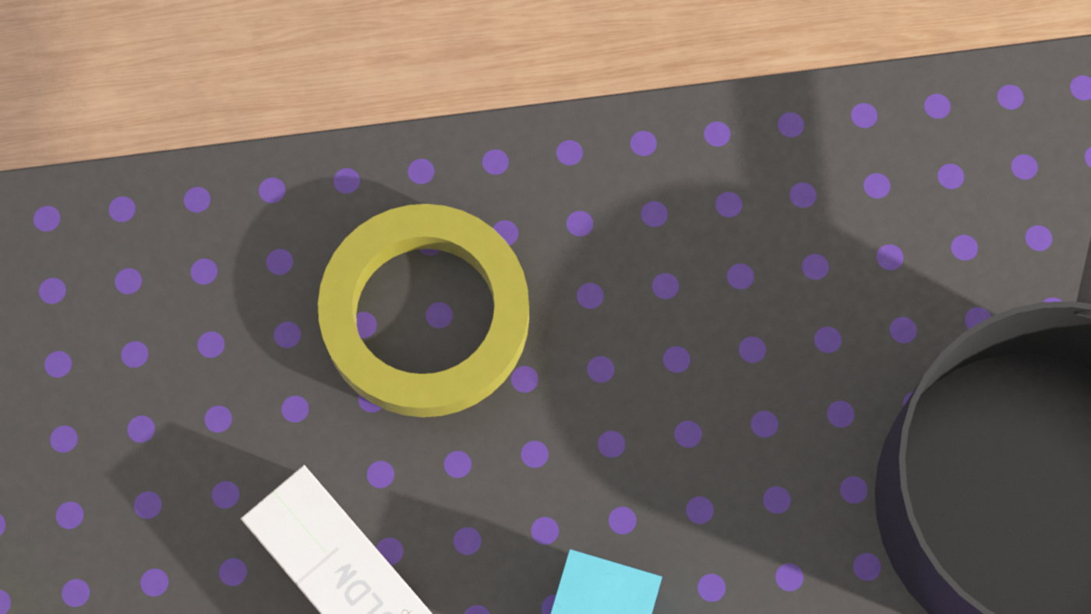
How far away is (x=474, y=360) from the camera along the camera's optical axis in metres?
1.115

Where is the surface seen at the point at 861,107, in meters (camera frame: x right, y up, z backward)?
(0.177, 0.111, -1.176)

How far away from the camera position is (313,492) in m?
1.083

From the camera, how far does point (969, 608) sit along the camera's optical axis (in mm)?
1023

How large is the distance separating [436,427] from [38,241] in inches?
9.57

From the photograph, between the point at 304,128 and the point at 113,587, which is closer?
the point at 113,587

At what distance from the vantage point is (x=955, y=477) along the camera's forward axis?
112.0 centimetres

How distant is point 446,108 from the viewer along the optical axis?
209.6cm

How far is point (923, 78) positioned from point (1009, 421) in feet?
0.659

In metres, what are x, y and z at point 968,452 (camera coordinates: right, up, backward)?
(0.226, -0.078, -1.123)

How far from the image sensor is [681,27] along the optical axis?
211.8 cm

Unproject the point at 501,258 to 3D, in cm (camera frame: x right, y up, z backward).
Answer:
(-2.4, 2.6, -112.9)

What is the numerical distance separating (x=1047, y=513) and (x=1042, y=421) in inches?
1.96

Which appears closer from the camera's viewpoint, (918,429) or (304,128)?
(918,429)

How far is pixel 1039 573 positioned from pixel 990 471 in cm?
5.9

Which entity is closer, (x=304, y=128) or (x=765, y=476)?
(x=765, y=476)

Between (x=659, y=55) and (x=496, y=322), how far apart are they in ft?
3.391

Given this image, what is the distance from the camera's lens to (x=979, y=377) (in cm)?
113.3

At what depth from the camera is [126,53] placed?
2.110 meters

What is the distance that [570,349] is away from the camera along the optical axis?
1141 millimetres

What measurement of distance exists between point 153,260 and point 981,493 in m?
0.465
